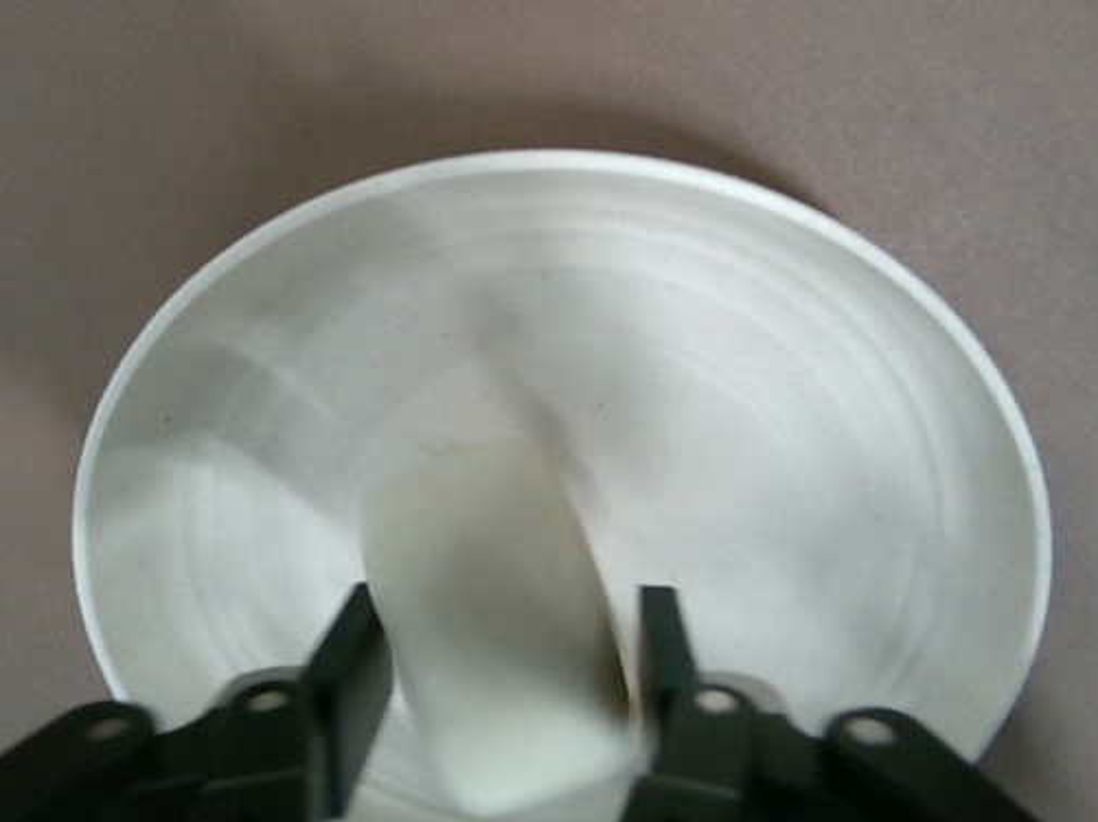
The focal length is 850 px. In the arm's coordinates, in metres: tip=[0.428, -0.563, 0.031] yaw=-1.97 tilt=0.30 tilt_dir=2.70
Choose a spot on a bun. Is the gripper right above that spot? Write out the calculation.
Bun: pixel (492, 628)
Where the gripper would land: (512, 663)
Offset right in the picture ~ -0.001 m
Offset up in the picture ~ 0.020 m
Picture right, in the arm's axes = (cos(yaw), sin(yaw)) = (cos(-1.97), sin(-1.97)) = (-0.389, -0.921)
Picture up, in the arm's axes = (-sin(yaw), cos(yaw)) = (0.921, -0.389)
Move = offset right * picture right + offset up * picture up = -0.001 * (-0.389, -0.921) + 0.020 * (0.921, -0.389) = (0.019, -0.007) m
New position = tip + move = (0.428, -0.563) + (0.019, -0.007) = (0.447, -0.570) m
Length of the move = sqrt(0.019**2 + (-0.007)**2) = 0.02025 m
Lined up (within 0.02 m)? 0.02025 >= 0.02, so no
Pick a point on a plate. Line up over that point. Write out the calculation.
Plate: pixel (735, 354)
Where the gripper would land: (512, 663)
Offset right in the picture ~ 0.045 m
Offset up in the picture ~ 0.054 m
Picture right, in the arm's axes = (cos(yaw), sin(yaw)) = (cos(-1.97), sin(-1.97)) = (-0.389, -0.921)
Picture up, in the arm's axes = (-sin(yaw), cos(yaw)) = (0.921, -0.389)
Move = offset right * picture right + offset up * picture up = 0.045 * (-0.389, -0.921) + 0.054 * (0.921, -0.389) = (0.032, -0.062) m
New position = tip + move = (0.428, -0.563) + (0.032, -0.062) = (0.460, -0.625) m
Length of the move = sqrt(0.032**2 + (-0.062)**2) = 0.070 m
Lined up already (within 0.02 m)? 0.070 >= 0.02, so no
